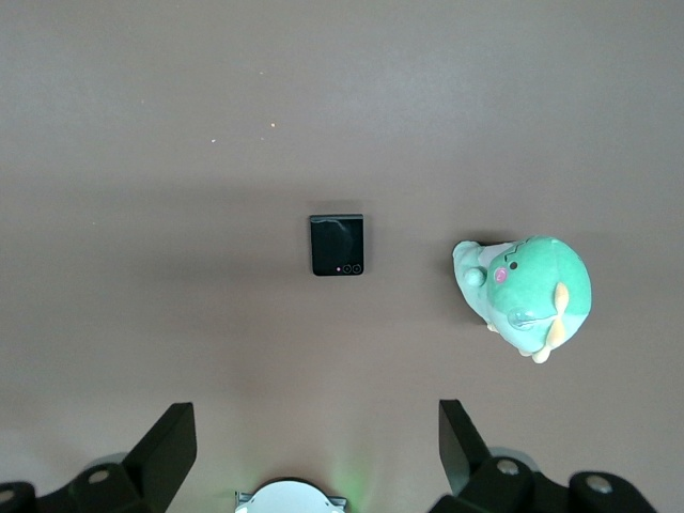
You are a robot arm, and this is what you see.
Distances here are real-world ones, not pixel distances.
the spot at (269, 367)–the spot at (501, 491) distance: 563 millimetres
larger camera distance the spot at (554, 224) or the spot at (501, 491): The spot at (554, 224)
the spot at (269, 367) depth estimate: 627 millimetres
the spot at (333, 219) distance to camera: 552 millimetres
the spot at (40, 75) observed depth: 512 millimetres
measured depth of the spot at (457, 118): 523 millimetres
